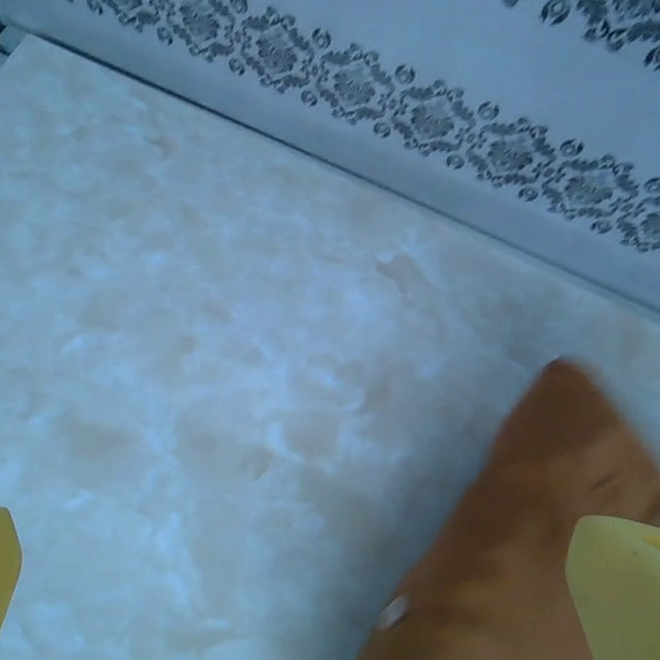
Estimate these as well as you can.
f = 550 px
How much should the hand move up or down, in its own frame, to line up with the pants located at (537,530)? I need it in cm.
Down: 13.2 cm
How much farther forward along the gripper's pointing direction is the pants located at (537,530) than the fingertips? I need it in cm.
Around 13.3 cm
